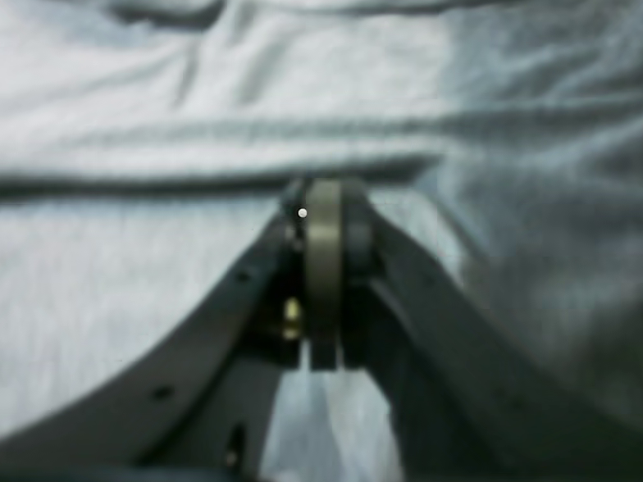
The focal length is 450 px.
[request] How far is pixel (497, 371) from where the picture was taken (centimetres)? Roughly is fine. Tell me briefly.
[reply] Pixel (497, 371) appears at a camera distance of 6 cm.
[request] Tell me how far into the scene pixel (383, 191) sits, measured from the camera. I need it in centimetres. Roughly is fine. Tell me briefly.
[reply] The camera sees pixel (383, 191) at a depth of 17 cm.
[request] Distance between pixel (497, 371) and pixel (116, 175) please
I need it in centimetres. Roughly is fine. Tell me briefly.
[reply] Between pixel (497, 371) and pixel (116, 175), the distance is 18 cm.
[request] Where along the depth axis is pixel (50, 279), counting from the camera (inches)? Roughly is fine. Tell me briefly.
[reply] The camera sees pixel (50, 279) at a depth of 8 in.
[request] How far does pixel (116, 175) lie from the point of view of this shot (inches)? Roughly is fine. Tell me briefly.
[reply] The camera sees pixel (116, 175) at a depth of 8 in.
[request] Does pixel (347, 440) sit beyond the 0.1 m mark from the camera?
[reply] yes
